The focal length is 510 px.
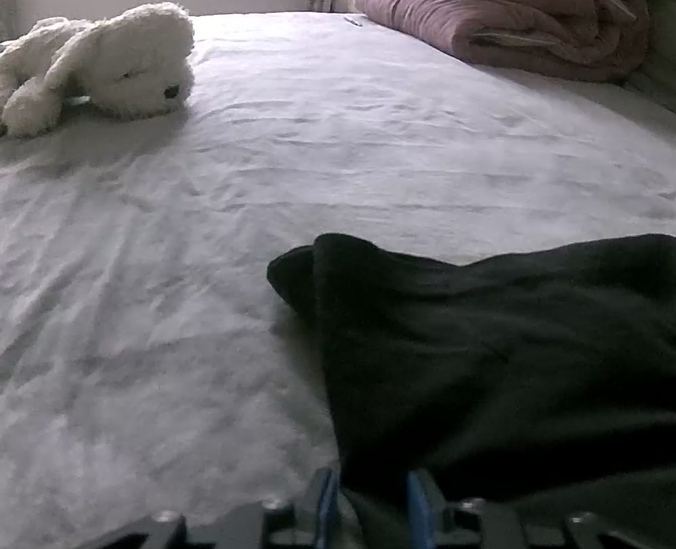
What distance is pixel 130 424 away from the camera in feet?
0.57

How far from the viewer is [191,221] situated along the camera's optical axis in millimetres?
300

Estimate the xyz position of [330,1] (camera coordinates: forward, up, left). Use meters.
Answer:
(2.073, 1.256, 0.049)

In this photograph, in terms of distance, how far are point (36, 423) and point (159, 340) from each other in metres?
0.07

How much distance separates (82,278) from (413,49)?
0.85m

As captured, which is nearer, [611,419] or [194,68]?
[611,419]

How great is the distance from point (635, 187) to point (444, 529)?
0.48 metres

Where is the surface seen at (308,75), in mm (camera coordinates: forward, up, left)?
(649, 271, 42)

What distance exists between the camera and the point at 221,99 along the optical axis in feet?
1.73

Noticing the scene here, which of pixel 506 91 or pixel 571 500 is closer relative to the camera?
pixel 571 500

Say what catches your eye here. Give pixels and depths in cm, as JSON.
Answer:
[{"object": "black garment", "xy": [517, 361], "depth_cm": 18.7}, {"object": "white plush dog", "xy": [90, 70], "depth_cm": 44.0}, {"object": "grey bedsheet", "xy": [103, 293], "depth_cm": 23.6}]

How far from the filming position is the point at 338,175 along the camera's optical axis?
37.0 centimetres

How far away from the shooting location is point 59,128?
44.8 centimetres

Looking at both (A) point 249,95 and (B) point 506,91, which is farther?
(B) point 506,91

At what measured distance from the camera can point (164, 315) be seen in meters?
0.23

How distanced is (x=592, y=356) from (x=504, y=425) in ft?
0.20

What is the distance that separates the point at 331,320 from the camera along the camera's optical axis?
0.646 feet

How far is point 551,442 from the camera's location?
15.7cm
